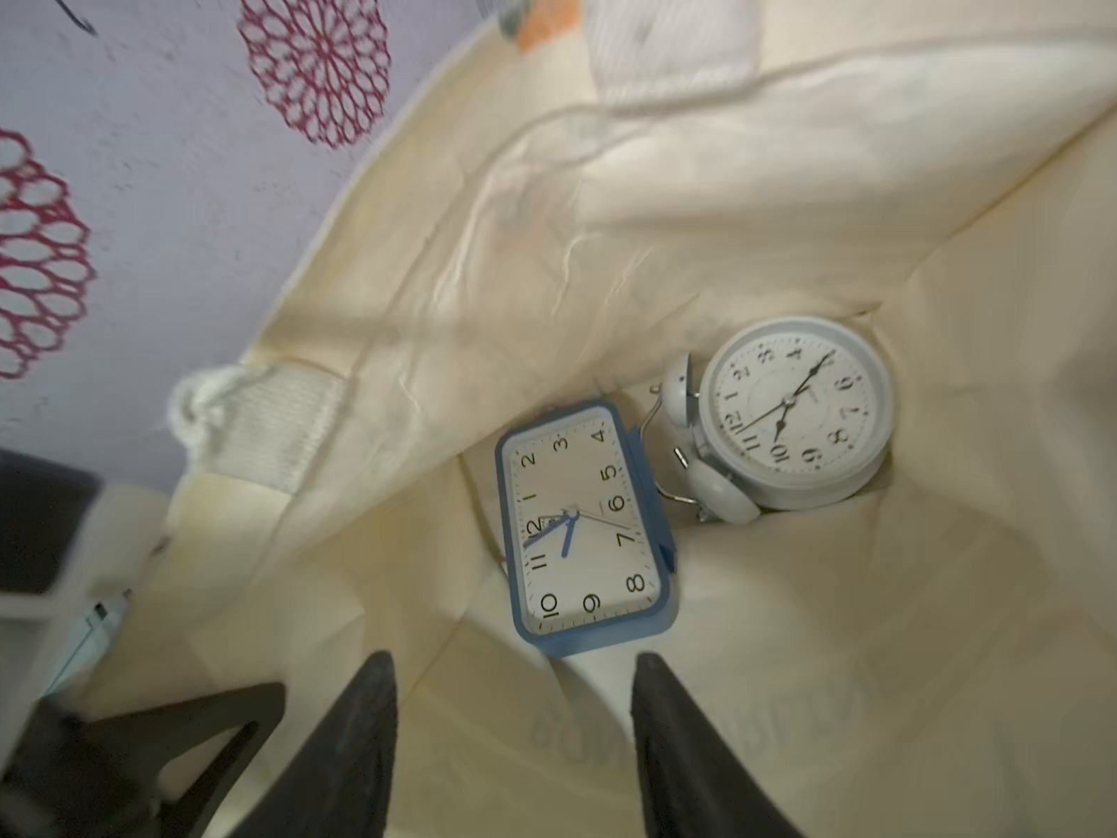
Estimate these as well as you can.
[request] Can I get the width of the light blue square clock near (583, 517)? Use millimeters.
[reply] 106
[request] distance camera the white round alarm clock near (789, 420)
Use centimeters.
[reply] 29.2
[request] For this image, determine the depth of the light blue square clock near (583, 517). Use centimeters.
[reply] 31.5
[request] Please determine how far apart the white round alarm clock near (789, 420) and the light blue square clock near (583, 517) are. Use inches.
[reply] 5.5
